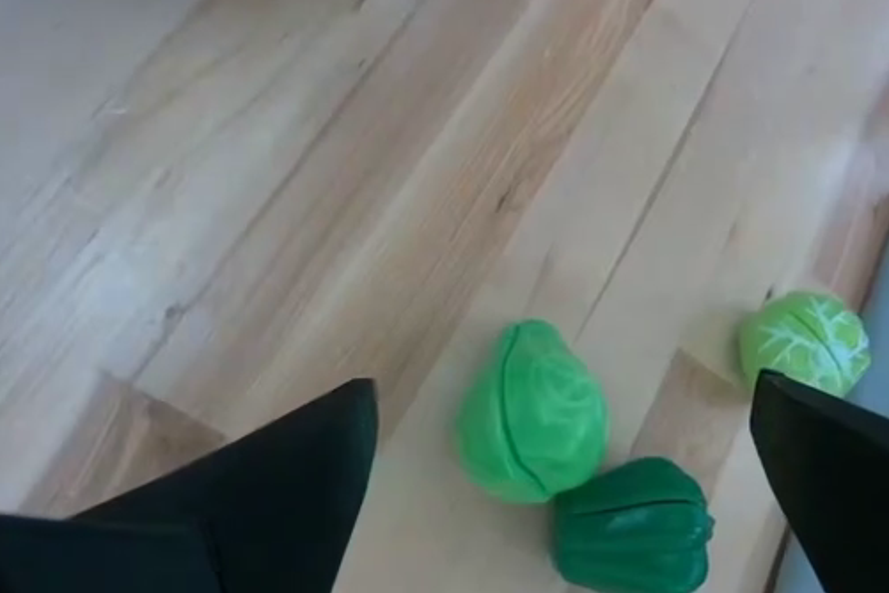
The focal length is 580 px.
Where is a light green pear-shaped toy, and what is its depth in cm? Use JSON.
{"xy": [531, 426], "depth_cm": 17.1}
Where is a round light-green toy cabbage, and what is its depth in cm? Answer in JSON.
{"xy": [804, 339], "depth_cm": 22.5}
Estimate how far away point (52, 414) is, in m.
0.162
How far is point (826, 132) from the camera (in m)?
0.301
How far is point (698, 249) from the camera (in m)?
0.258
